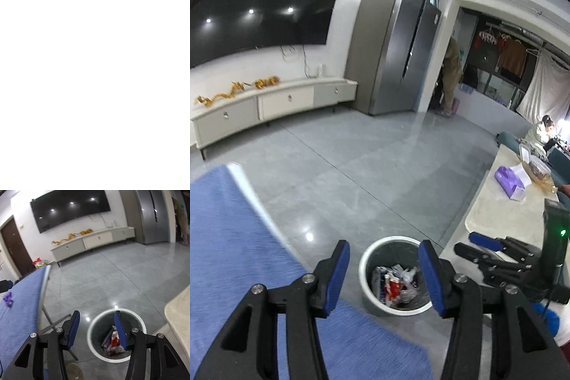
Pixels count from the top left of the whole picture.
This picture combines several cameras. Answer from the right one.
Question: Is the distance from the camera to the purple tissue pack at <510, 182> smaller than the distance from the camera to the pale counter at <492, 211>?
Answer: no

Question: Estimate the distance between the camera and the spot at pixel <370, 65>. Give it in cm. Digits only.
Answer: 167.4

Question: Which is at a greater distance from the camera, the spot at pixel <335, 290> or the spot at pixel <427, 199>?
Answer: spot at pixel <427, 199>

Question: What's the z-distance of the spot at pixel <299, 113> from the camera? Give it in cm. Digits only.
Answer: 178.9

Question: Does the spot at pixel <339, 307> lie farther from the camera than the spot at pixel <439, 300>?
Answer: yes

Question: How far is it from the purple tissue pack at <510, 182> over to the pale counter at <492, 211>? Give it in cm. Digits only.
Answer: 20.7

